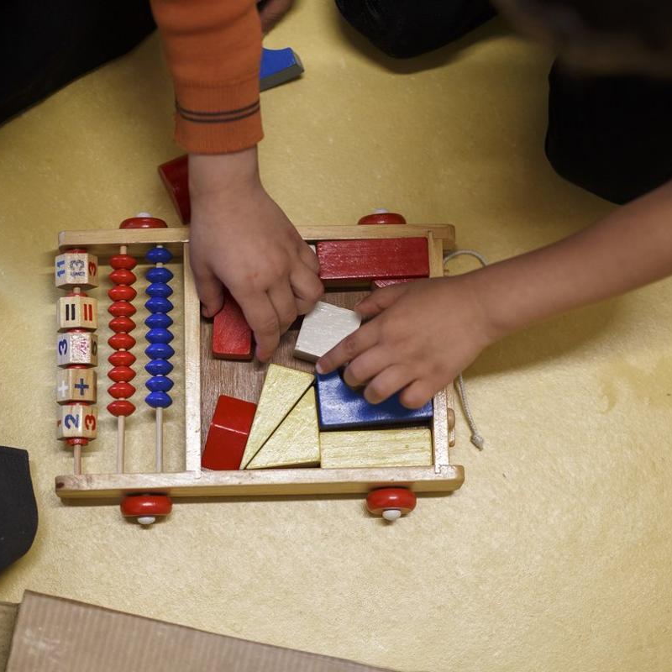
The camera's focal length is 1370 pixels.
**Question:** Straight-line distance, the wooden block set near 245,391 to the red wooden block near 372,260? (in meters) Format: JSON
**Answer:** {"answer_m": 0.115}

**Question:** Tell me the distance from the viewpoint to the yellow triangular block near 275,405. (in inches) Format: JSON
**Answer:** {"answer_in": 33.5}

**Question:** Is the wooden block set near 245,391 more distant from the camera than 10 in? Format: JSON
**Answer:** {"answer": true}

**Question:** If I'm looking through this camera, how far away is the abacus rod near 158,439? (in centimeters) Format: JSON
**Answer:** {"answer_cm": 86.4}

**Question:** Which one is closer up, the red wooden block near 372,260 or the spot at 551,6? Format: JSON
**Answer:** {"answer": "spot at 551,6"}

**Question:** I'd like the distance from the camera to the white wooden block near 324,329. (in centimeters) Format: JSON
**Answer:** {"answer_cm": 84.8}

